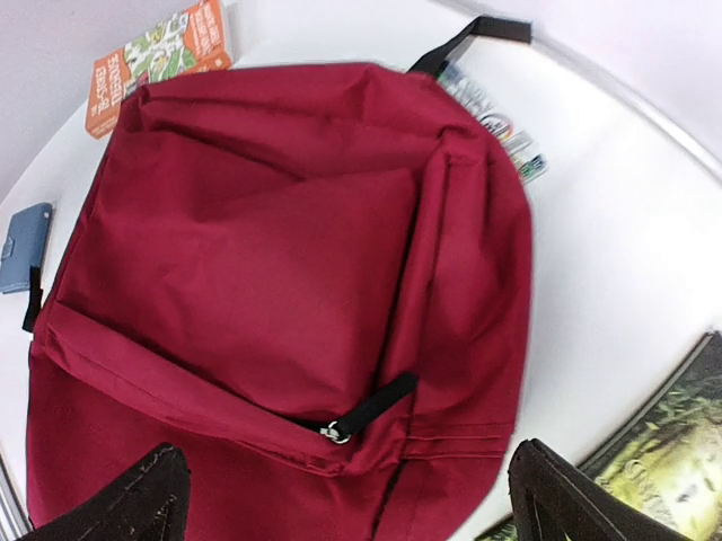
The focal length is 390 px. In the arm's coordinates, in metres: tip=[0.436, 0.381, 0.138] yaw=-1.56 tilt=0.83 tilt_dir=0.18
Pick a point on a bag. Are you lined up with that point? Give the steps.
Bag: pixel (282, 282)
Spot straight below the gripper: (394, 435)
Gap right in the picture ≈ -0.055 m
Gap up in the picture ≈ 0.081 m
Picture right, in the arm's axes = (cos(yaw), sin(yaw)) = (cos(-1.56), sin(-1.56)) = (0.011, -1.000)
Picture up, in the arm's axes = (-sin(yaw), cos(yaw)) = (1.000, 0.011)
Move = gap right × picture right + gap up × picture up = -0.055 × (0.011, -1.000) + 0.081 × (1.000, 0.011) = (0.080, 0.056) m
New position = tip + move = (0.436, 0.381) + (0.080, 0.056) = (0.516, 0.437) m
Distance to move = √(0.080² + 0.056²) = 0.098 m
Lined up (within 0.02 m)? 0.098 ≥ 0.02, so no
